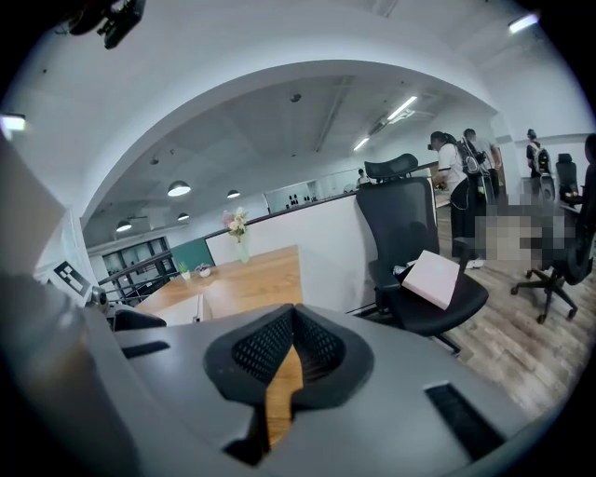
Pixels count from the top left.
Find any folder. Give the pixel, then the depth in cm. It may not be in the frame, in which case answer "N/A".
183,306, 32 cm

